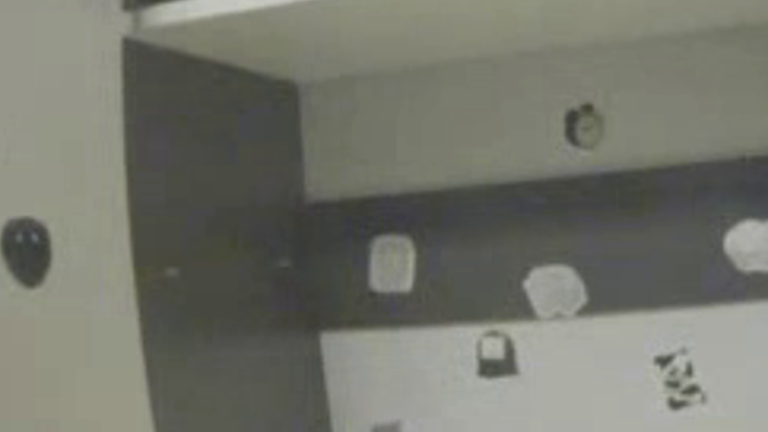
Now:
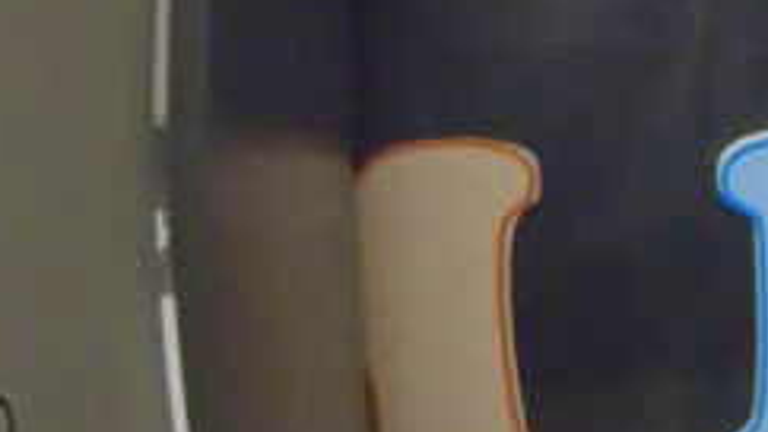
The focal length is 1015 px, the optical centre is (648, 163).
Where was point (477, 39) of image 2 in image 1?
out of view
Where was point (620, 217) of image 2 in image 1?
out of view
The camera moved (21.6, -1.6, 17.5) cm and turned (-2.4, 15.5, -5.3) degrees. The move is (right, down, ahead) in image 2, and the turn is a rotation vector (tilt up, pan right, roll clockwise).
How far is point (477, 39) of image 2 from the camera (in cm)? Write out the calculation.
Same point in image 1: out of view, so can't triangulate
Depth ≈ 69.5 cm
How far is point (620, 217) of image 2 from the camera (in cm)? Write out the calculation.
Same point in image 1: out of view, so can't triangulate
Depth ≈ 72.3 cm
